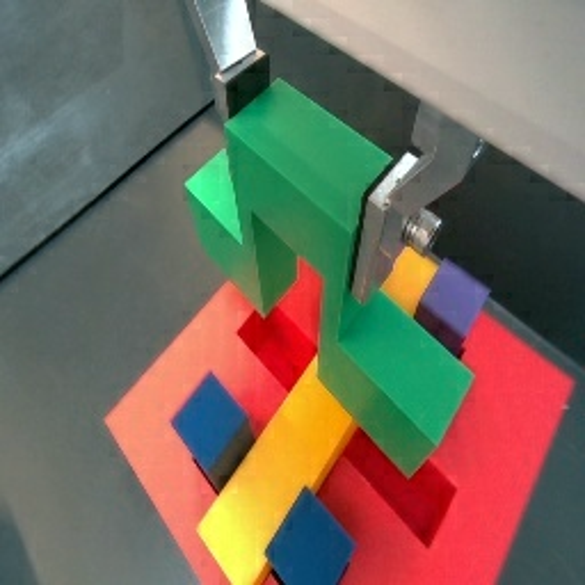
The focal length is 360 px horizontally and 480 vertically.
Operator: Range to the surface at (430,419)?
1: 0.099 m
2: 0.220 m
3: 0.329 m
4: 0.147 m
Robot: 4: 0.147 m
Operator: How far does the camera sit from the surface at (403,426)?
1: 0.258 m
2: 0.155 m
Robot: 2: 0.155 m
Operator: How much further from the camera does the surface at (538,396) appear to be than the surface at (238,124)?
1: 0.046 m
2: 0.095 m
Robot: 2: 0.095 m
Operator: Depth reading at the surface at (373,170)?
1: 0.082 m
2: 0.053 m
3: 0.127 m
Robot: 3: 0.127 m
